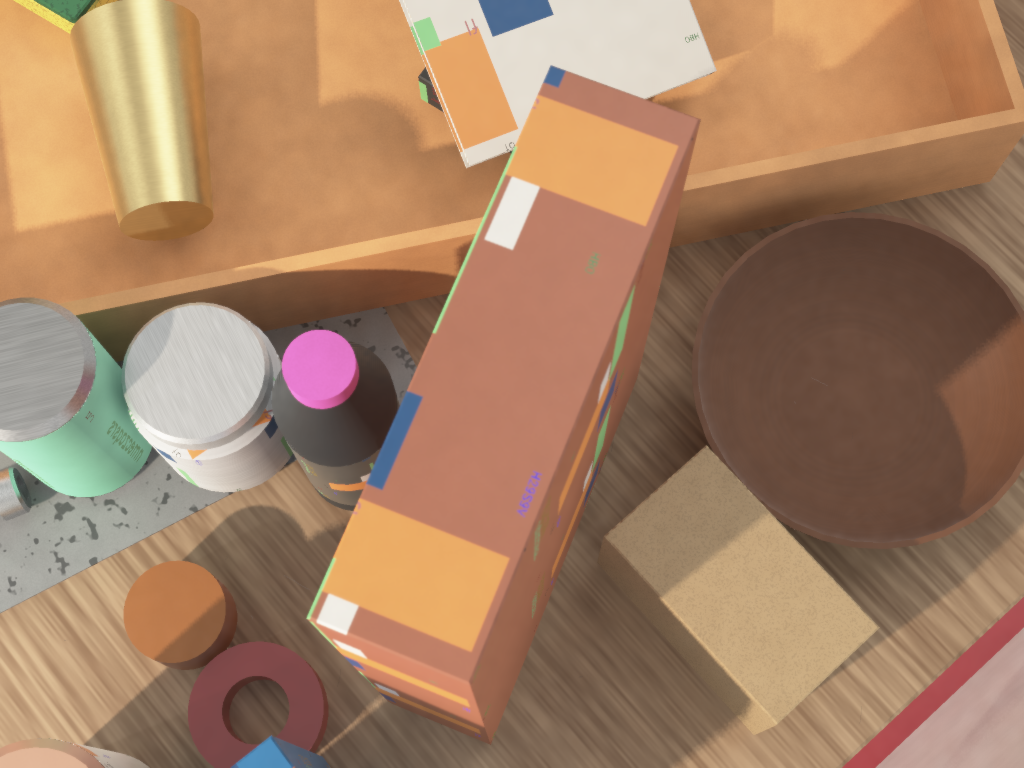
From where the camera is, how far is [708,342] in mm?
775

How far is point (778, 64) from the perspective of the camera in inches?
33.37

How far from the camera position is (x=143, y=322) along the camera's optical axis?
2.498 feet

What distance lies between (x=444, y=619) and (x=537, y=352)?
8.8cm

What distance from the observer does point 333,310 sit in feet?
2.633

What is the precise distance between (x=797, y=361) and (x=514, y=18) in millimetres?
227

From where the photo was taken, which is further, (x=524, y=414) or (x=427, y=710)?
(x=427, y=710)

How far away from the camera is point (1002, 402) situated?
0.774 m

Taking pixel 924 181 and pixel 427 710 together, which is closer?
pixel 427 710

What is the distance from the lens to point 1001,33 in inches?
30.39

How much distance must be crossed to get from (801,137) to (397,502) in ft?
1.439

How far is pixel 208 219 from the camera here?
2.615 feet

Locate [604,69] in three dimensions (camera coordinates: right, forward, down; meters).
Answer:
(0.048, 0.804, -0.162)

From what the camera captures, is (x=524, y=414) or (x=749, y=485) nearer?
(x=524, y=414)

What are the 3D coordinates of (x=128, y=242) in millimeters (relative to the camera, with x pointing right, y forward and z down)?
(-202, 821, -75)

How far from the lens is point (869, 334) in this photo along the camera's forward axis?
804mm

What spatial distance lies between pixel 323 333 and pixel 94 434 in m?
0.140

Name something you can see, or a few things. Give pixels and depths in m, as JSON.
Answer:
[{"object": "jar", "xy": [206, 396], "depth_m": 0.702}, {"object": "can", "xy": [64, 402], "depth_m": 0.673}]
